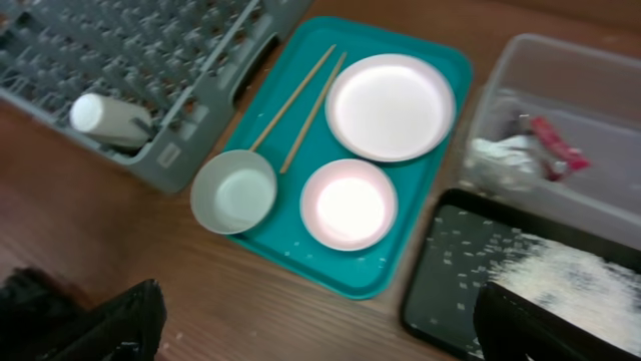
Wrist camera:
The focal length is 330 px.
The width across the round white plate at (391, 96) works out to 19 cm.
